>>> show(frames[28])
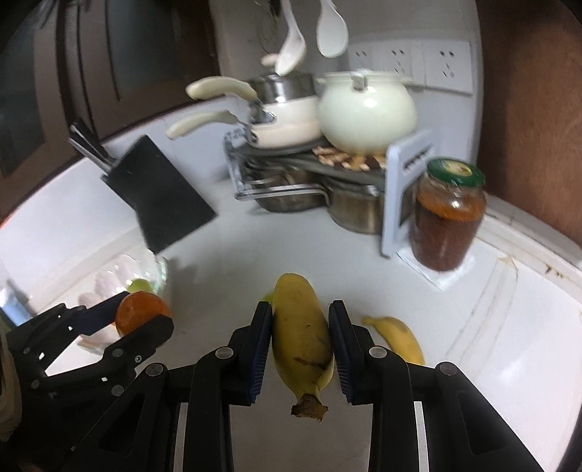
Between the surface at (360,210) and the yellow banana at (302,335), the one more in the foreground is the yellow banana at (302,335).
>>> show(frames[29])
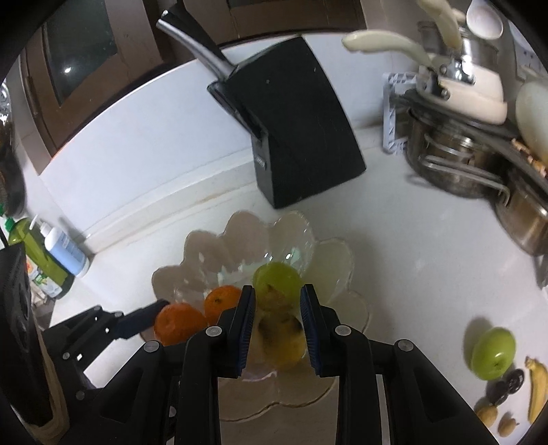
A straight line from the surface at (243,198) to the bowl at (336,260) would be 22.7 cm long.
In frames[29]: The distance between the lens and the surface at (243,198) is 35.1 cm.
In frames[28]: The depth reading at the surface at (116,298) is 14.1 cm.
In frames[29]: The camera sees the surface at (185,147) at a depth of 31.0 cm.
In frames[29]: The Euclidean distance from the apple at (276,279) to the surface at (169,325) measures 9.3 cm.
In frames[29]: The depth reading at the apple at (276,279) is 17.3 cm.
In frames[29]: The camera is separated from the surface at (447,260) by 18.9 cm.
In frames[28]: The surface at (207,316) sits 29.7 cm from the camera.
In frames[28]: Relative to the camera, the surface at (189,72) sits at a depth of 45.8 cm.
